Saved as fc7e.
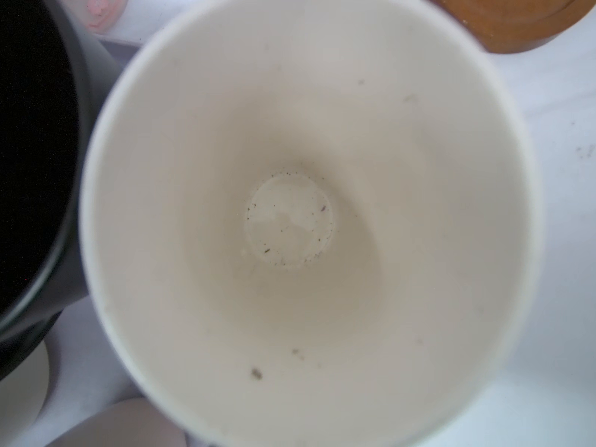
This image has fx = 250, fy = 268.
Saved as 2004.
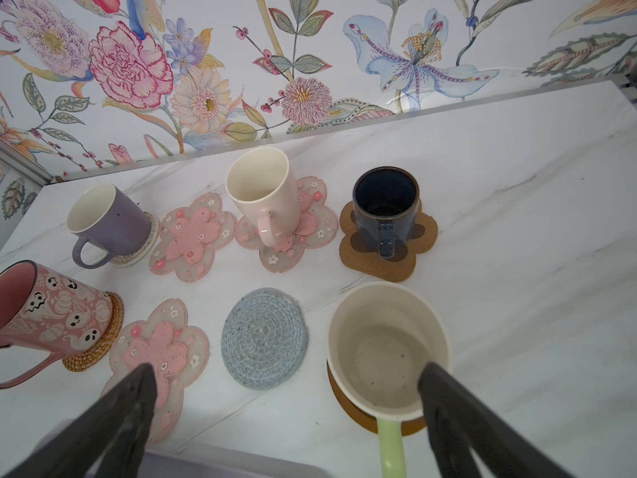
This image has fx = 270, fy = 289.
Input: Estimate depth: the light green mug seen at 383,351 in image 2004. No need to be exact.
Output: Looks like 28 cm.
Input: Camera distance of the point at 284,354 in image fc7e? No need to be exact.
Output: Depth: 7 cm.
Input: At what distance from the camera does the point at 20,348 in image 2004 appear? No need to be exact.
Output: Somewhere near 38 cm.
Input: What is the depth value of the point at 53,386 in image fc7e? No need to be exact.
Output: That's 14 cm.
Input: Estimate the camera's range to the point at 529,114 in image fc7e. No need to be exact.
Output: Its depth is about 16 cm.
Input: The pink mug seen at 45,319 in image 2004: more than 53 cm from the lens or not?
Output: No
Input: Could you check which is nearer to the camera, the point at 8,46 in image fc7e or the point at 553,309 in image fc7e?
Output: That's the point at 8,46 in image fc7e.
